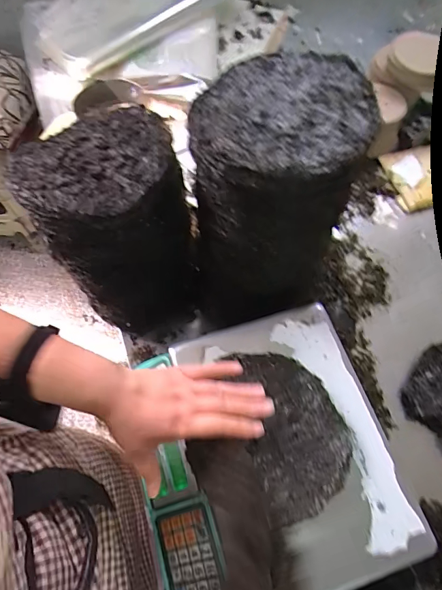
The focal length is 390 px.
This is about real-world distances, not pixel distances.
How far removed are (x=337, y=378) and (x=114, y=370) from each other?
0.29 m

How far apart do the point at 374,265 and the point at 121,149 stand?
22.48 inches

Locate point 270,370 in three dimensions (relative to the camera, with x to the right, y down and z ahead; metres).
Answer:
(0.064, 0.097, 0.507)

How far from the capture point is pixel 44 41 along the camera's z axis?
3.396 feet

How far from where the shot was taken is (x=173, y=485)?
1.677ft

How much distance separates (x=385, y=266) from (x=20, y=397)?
718 millimetres

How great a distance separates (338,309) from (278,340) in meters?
0.26

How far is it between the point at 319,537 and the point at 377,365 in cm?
35.8

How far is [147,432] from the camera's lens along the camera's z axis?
1.325 feet

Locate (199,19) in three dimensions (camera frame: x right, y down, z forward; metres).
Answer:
(-0.056, -0.730, 1.052)

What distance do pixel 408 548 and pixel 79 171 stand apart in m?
0.58

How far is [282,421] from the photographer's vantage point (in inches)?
18.93

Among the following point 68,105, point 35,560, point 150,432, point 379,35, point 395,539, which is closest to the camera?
point 35,560

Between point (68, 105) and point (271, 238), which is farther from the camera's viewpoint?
point (68, 105)

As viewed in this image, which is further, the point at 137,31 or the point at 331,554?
the point at 137,31

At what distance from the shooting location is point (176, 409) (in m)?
0.42

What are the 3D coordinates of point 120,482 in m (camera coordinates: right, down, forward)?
(-0.150, 0.279, 0.583)

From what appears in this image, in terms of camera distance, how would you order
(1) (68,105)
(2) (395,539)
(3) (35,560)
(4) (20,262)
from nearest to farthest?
(3) (35,560) → (2) (395,539) → (1) (68,105) → (4) (20,262)

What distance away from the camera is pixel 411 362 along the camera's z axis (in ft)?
2.40

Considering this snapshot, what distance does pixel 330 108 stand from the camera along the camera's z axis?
442 millimetres

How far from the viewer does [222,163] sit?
0.42m

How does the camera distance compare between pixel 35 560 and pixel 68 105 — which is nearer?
pixel 35 560

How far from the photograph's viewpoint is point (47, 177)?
1.509 ft
